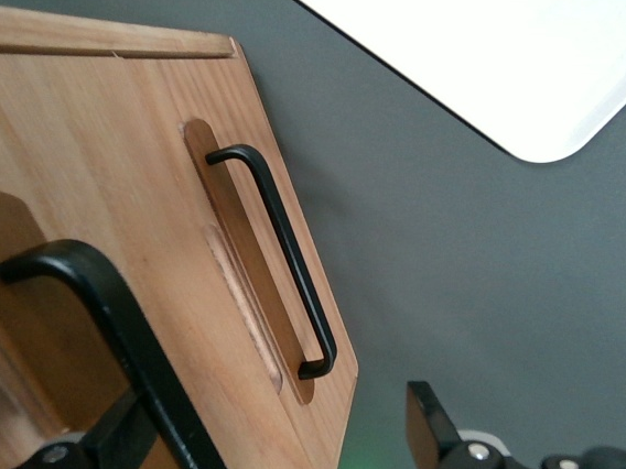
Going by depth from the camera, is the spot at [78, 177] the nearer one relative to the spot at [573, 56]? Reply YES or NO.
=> YES
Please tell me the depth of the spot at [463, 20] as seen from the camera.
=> Estimated at 12.1 inches.
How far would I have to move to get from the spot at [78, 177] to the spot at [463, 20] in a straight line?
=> About 10.9 inches, straight-line.
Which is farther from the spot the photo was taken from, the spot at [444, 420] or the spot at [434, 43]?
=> Probably the spot at [434, 43].
